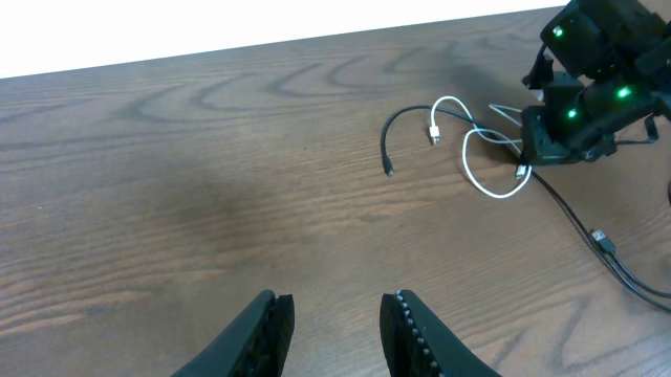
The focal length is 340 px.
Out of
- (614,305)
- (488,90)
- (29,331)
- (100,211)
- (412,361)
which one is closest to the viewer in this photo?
(412,361)

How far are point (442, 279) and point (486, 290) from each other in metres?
0.055

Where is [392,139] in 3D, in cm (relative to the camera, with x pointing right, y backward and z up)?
(8.0, -50.0, 7.2)

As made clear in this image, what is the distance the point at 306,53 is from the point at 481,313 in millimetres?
462

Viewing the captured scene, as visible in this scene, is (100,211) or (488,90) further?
(488,90)

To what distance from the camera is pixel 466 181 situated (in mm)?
482

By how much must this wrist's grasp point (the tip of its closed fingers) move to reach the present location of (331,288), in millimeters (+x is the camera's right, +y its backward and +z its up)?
(-6, -284, -77)

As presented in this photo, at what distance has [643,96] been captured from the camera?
304 mm

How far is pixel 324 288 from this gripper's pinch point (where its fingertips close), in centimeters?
29.3

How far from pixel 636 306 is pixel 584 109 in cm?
26.9

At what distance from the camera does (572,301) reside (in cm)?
41.5

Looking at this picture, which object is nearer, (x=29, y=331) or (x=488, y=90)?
(x=29, y=331)

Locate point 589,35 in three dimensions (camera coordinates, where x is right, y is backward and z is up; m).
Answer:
(0.238, -0.319, 0.146)

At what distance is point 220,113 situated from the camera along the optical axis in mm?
478

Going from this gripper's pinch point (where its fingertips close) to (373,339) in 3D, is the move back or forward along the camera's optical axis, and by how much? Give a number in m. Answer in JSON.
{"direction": "forward", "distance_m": 0.264}

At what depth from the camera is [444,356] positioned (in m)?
0.060

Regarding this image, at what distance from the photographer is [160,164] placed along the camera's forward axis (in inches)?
16.68

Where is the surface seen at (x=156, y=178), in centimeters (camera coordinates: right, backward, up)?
(-22.2, -41.4, 1.3)

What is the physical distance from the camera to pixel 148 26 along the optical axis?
473mm

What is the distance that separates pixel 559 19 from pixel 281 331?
39.6cm

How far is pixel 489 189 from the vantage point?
48.1 cm

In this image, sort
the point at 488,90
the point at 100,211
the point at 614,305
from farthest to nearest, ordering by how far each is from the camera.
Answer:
the point at 488,90 > the point at 614,305 > the point at 100,211

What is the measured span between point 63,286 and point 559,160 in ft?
1.841

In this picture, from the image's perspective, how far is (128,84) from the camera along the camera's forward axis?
0.479 meters

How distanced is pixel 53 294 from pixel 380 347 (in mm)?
332

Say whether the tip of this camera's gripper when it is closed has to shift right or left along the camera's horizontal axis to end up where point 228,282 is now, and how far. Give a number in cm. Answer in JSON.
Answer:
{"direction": "left", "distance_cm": 11.8}

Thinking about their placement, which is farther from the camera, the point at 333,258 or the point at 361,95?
the point at 361,95
